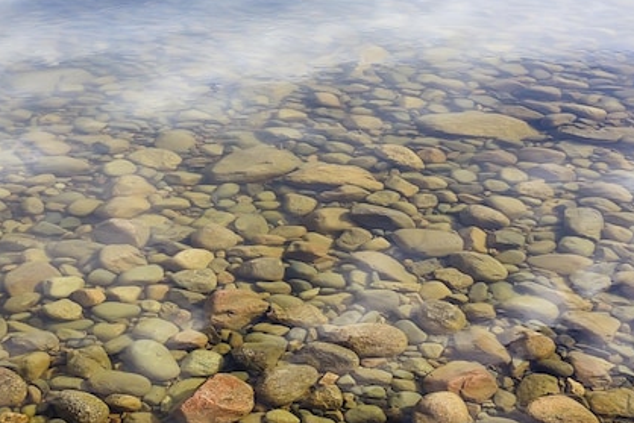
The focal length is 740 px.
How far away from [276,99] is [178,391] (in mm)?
3806

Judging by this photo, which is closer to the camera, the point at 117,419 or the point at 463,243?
the point at 117,419

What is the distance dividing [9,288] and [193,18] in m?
6.23

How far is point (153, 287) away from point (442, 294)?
4.84ft

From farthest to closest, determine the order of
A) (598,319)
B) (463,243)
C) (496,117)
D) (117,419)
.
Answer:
1. (496,117)
2. (463,243)
3. (598,319)
4. (117,419)

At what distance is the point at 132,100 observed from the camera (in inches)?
251

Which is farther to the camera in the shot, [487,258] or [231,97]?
[231,97]

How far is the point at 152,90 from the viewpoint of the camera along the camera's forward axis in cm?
669

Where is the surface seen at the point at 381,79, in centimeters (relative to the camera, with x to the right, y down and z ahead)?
(60, -123, 702)

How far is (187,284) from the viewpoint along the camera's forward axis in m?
3.79

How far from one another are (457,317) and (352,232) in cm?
98

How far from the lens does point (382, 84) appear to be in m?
6.92

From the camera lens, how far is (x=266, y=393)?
3056 mm

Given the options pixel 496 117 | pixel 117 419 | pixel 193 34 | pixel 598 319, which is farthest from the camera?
pixel 193 34

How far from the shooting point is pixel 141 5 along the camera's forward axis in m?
9.96

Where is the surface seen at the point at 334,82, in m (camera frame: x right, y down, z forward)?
(0.16, -1.19, 6.92)

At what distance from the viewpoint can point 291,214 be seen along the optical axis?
15.0 feet

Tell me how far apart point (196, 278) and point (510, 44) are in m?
5.76

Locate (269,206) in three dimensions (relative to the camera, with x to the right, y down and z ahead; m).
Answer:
(-0.30, -0.03, 4.65)

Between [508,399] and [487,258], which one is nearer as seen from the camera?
[508,399]

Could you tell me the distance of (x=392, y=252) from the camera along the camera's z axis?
13.7ft

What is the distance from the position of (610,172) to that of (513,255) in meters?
1.50

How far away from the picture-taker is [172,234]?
169 inches
